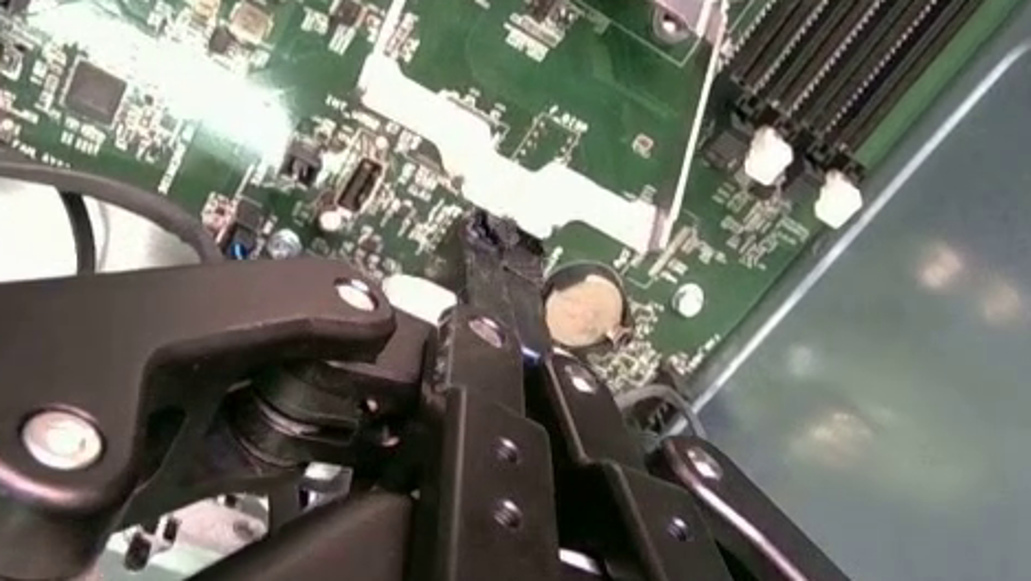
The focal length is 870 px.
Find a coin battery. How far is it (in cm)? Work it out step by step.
Pixel: (579, 304)
Edges: (580, 262), (591, 350)
Size in pixels = √((591 − 580)² + (350 − 262)²) = 89 px
Actual size ≈ 2.3 cm
Depth = focal length × actual size / size in pixels = 870 × 2.3 / 89 = 22.5 cm
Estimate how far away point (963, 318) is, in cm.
16.7
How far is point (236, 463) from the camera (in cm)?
10.7
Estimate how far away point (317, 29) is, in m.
0.18
